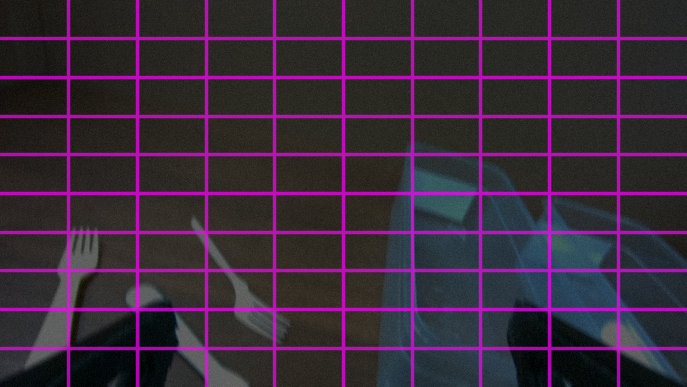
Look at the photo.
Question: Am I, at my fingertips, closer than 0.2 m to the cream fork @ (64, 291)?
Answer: no

